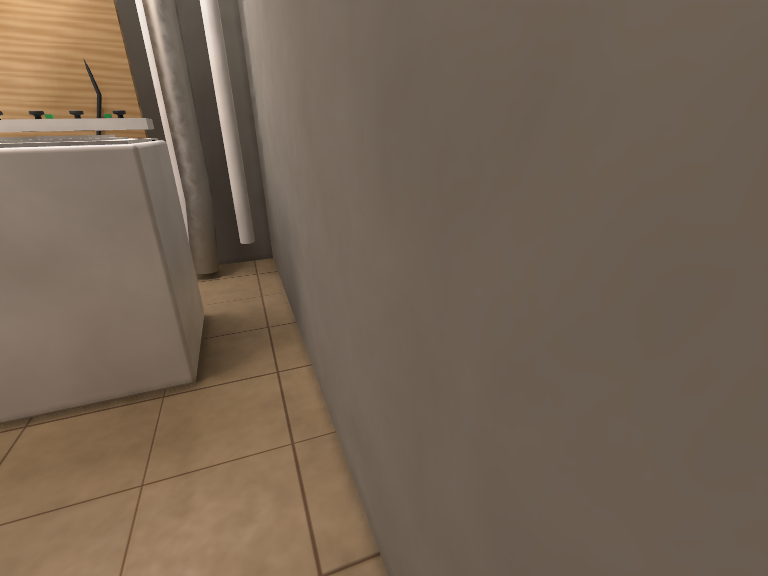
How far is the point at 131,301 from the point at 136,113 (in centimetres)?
158.0

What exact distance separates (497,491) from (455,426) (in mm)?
83

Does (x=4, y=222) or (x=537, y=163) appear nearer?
(x=537, y=163)

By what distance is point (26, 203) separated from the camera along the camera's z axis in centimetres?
121.7

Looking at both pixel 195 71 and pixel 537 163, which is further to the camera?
pixel 195 71

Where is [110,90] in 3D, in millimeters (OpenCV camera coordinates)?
(-1623, -1172, 2287)

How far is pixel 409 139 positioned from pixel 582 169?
0.254 m

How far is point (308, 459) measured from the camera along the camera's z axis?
4.073 feet

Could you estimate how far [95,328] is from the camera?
141.3 centimetres

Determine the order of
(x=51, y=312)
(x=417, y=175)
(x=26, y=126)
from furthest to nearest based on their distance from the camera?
(x=26, y=126)
(x=51, y=312)
(x=417, y=175)

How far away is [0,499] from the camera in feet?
3.703

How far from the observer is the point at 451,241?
0.391 meters

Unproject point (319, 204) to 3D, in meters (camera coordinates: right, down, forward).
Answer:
(-0.168, -0.218, 1.006)

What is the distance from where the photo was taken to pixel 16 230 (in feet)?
4.040

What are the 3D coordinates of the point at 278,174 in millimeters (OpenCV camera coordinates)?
(-501, -539, 1829)

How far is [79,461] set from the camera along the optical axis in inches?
49.37

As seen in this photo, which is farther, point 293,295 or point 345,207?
point 293,295

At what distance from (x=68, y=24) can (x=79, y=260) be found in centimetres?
172.6

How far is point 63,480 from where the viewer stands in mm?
1186

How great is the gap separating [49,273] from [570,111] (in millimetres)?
1642

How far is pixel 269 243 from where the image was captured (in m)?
3.166

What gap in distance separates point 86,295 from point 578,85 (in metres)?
1.638

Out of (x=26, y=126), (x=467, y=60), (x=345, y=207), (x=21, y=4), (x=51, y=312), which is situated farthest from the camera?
(x=21, y=4)
